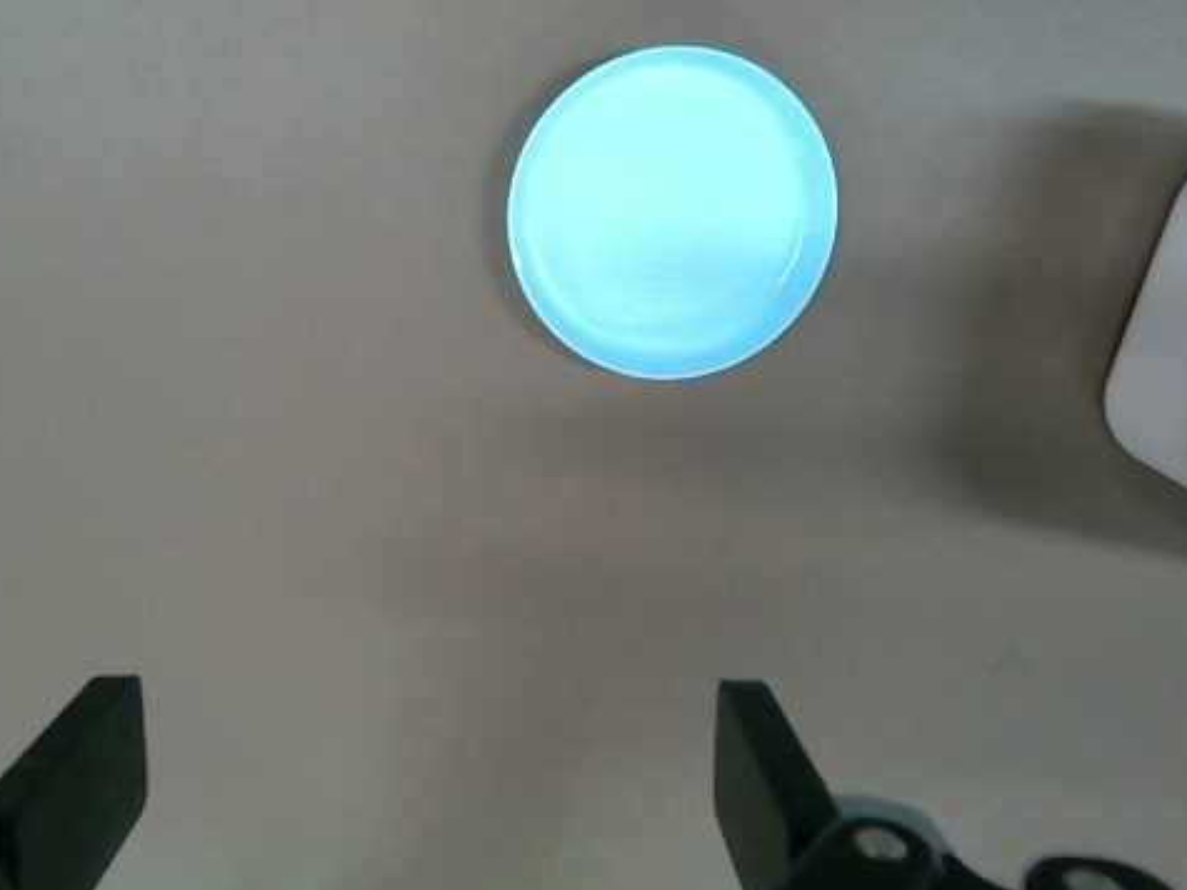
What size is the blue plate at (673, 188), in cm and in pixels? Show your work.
Real span ≈ 18.4 cm
Opposite edges: (672, 48), (672, 378)
Apparent span = 378 - 48 = 330 px
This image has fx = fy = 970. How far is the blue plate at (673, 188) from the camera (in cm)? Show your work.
Depth = focal length · real span / apparent span = 970 · 18.4 / 330 = 54.1 cm
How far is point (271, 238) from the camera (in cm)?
55.9
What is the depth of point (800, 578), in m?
0.613
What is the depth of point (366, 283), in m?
0.566
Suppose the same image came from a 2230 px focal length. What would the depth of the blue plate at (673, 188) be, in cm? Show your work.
Depth = focal length · real span / apparent span = 2230 · 18.4 / 330 = 124.3 cm
